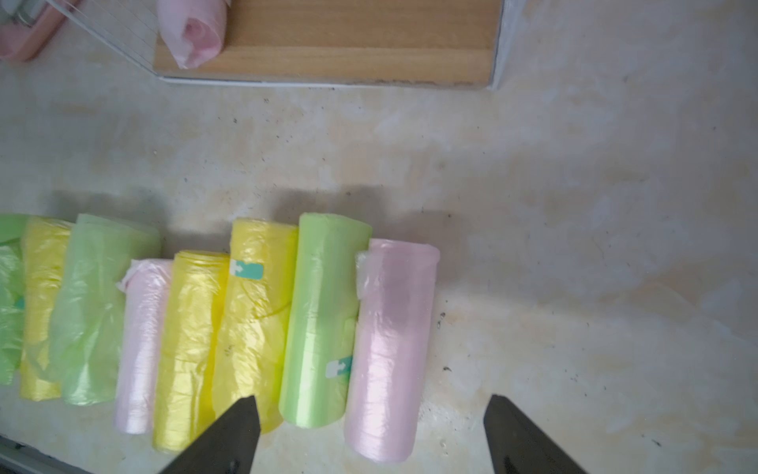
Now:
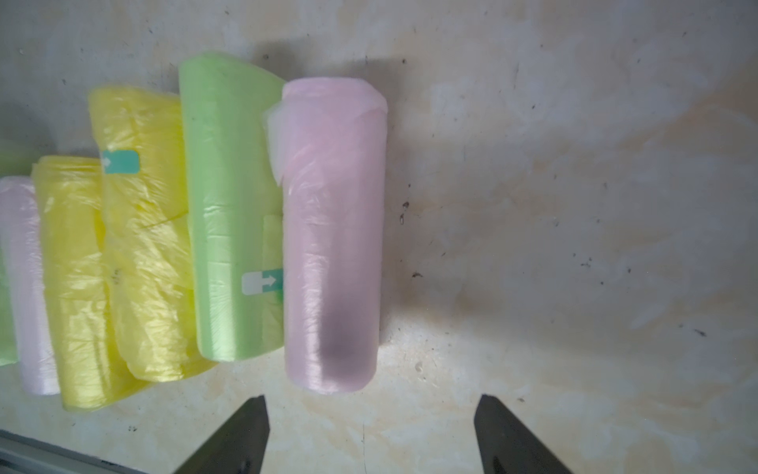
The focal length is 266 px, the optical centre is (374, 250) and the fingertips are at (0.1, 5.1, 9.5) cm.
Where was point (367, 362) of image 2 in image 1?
[408, 441]
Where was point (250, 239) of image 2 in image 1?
[335, 338]
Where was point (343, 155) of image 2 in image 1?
[409, 293]
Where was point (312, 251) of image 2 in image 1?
[383, 355]
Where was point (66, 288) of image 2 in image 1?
[182, 352]
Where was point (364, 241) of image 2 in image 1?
[418, 350]
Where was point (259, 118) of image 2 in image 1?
[353, 255]
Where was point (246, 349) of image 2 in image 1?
[320, 419]
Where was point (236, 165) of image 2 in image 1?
[335, 287]
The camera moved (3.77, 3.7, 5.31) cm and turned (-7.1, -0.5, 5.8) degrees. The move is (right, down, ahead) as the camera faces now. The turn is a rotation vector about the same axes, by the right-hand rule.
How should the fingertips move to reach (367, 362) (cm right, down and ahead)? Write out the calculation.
Same point in image 1: (408, 441)
Lens distortion: small
Without the rotation = (408, 441) rotated by (7.1, 0.5, -5.8) degrees = (424, 391)
Parallax in x = 424 − 367 = 57 px
Pixels from centre = 424 − 374 = 50 px
Depth = (focal length × move right − pixels from centre × move ahead) / parallax = (266 × 3.77 − 50 × 5.31) / 57 = (1002.82 − 265.5) / 57 = 737.32 / 57 = 12.9 cm
Right of the camera ≈ -0.3 cm
Down from the camera ≈ 5.0 cm
Offset = (right, down, depth) − fingertips = (-0.3, 5.0, 12.9) − (0.1, 5.1, 9.5) = (-0.4, -0.1, 3.4) cm
Between the fingers? no
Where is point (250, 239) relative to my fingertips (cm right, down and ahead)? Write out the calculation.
Same point in image 1: (335, 338)
Lens distortion: small
Without the rotation = (335, 338) rotated by (7.1, 0.5, -5.8) degrees = (346, 306)
Parallax in x = 346 − 250 = 96 px
Pixels from centre = 346 − 374 = -28 px
Depth = (focal length × move right − pixels from centre × move ahead) / parallax = (266 × 3.77 − (-28) × 5.31) / 96 = (1002.82 − (-148.68)) / 96 = 1151.5 / 96 = 12.0 cm
Right of the camera = (x − centre x) × depth / focal length = (250 − 374) × 12.0 / 266 = -5.6 cm
Down from the camera = (y − centre y) × depth / focal length = (239 − 250) × 12.0 / 266 = -0.5 cm
Offset = (right, down, depth) − fingertips = (-5.6, -0.5, 12.0) − (0.1, 5.1, 9.5) = (-5.7, -5.6, 2.5) cm
Between the fingers? no
